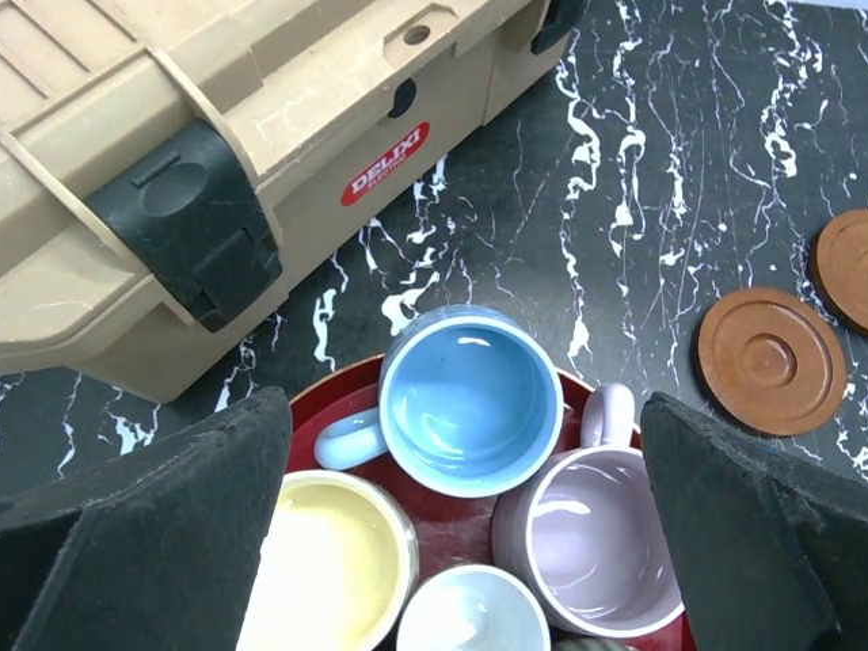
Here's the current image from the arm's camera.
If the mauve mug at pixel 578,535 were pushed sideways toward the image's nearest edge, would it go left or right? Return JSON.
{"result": "right"}

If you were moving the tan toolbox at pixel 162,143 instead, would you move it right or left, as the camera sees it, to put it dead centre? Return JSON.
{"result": "right"}

